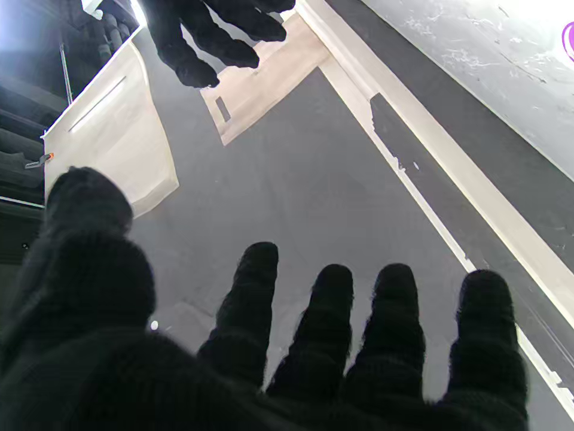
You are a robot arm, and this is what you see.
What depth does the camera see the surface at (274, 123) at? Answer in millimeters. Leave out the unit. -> 701
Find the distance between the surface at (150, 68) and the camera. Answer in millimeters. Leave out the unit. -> 972
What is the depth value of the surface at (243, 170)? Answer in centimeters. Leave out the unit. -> 71.6
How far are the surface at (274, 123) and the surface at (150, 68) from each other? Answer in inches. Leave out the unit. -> 21.1
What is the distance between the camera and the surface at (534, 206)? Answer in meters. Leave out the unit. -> 0.443
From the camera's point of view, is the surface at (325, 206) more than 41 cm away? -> Yep.
